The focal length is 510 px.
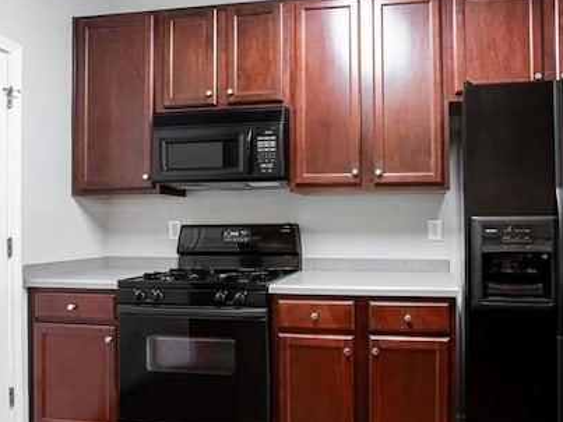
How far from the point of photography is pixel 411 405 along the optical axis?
2232 mm

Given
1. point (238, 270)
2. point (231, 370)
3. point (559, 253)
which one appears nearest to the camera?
point (559, 253)

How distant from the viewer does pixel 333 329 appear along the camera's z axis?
2322 millimetres

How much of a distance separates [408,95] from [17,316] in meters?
2.29

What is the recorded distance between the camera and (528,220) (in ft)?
6.55

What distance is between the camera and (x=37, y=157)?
9.14 ft

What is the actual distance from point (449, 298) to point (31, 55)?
8.03ft

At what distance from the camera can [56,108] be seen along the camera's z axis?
2.95 m

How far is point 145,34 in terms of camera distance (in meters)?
2.97

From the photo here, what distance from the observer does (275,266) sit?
3.01 m

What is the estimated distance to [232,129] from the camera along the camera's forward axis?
275 cm

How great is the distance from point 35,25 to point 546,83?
2537mm

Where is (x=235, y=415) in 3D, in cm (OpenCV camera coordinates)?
(-22, 97, 236)

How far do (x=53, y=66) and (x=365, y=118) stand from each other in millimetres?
1759

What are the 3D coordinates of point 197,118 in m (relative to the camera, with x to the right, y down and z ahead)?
(-0.46, -0.50, 2.82)

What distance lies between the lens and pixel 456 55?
2568 millimetres

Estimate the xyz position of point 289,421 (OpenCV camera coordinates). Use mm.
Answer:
(41, 998, 2349)

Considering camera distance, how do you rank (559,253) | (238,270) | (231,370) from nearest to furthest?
(559,253) → (231,370) → (238,270)

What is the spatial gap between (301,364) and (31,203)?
1651 millimetres

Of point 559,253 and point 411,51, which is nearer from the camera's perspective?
point 559,253

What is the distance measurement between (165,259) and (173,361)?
95cm

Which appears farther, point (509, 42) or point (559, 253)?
point (509, 42)
